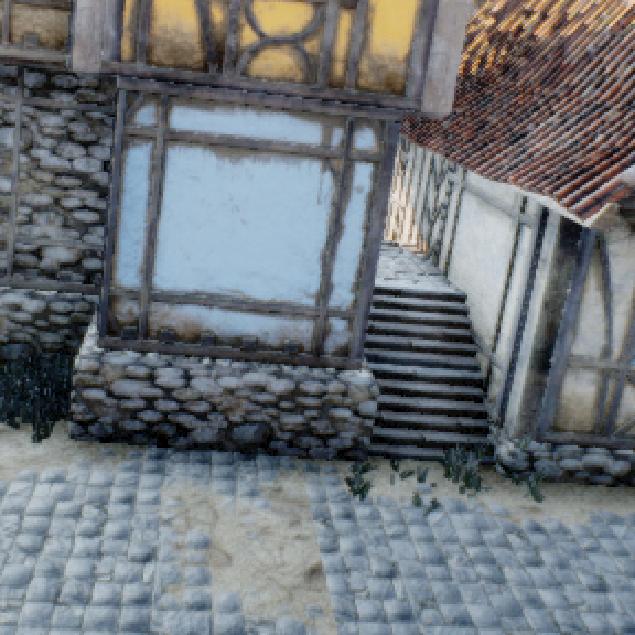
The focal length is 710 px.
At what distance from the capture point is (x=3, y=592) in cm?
593

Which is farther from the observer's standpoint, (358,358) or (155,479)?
(358,358)

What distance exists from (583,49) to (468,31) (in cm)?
460

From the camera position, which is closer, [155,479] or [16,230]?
[155,479]

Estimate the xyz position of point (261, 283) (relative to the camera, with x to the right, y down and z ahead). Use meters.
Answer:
(-0.65, -0.42, 7.87)

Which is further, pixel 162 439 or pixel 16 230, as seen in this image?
pixel 16 230

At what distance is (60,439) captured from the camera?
7.91 metres

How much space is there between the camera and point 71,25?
684 centimetres

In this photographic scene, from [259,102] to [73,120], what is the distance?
2.77 m

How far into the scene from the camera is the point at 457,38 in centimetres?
722

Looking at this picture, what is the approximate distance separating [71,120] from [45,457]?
3.96 meters

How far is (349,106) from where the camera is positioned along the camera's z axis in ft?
23.6

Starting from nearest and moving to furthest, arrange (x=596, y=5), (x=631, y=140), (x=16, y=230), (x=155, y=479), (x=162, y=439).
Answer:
(x=631, y=140), (x=155, y=479), (x=162, y=439), (x=16, y=230), (x=596, y=5)

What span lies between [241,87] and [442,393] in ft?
15.2

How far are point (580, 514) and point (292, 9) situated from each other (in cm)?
621

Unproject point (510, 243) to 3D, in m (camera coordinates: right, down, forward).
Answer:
(2.34, -0.98, 8.93)

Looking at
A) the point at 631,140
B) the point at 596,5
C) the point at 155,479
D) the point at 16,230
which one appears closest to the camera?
the point at 631,140

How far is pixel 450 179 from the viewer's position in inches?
427

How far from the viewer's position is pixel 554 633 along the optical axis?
674 cm

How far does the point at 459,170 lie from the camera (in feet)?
34.8

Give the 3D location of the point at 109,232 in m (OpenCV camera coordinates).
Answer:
(-2.25, -0.93, 7.35)

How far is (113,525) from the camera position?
6.86 m

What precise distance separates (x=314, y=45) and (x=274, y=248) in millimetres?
2225
